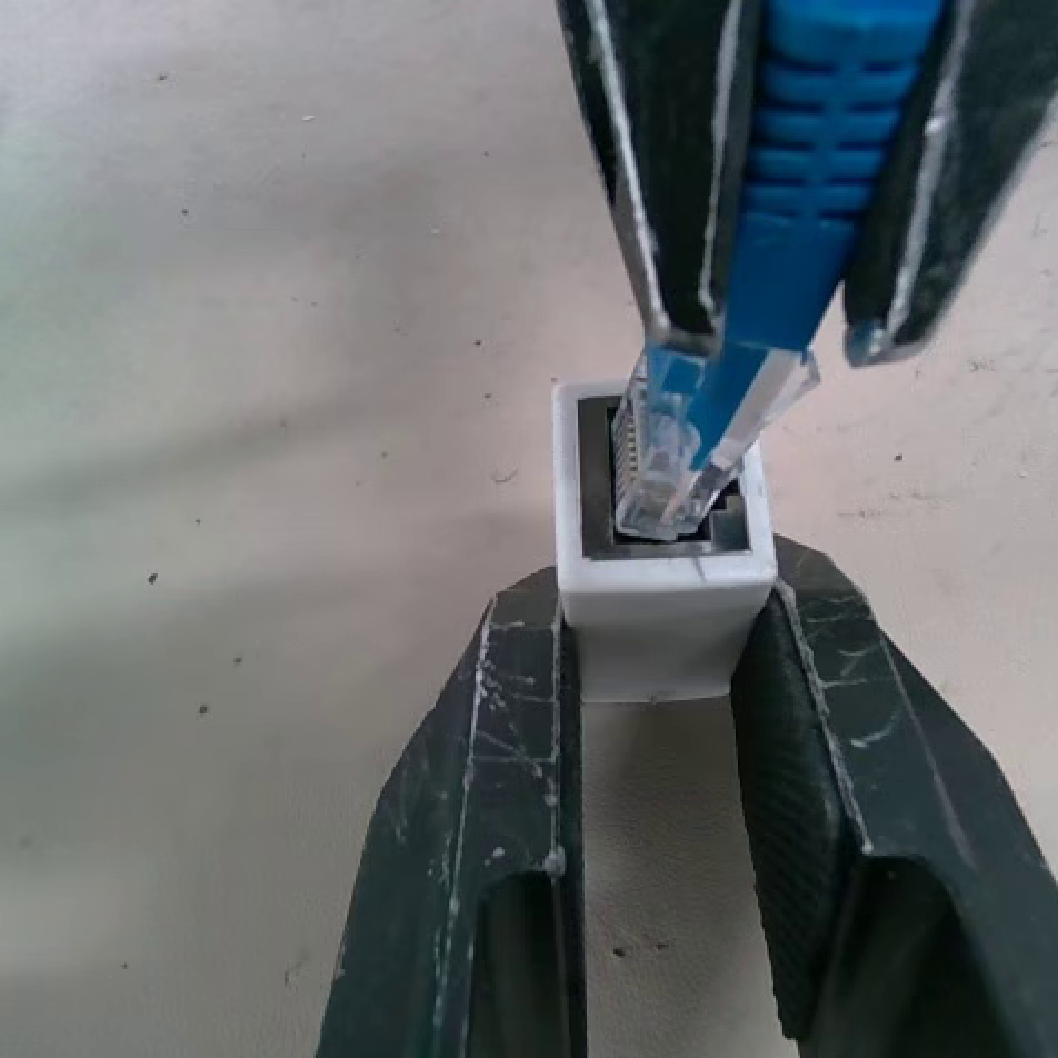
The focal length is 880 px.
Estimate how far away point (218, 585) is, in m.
0.12
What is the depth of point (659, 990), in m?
0.09
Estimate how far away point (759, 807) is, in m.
0.08
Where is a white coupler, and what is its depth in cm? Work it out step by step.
Pixel: (663, 583)
Opposite edges: (554, 543), (772, 537)
Span in pixels = sqrt((772 - 554)^2 + (543 - 537)^2) = 218 px
Actual span ≈ 1.9 cm
Depth = focal length * actual span / span in pixels = 880 * 1.9 / 218 = 7.7 cm
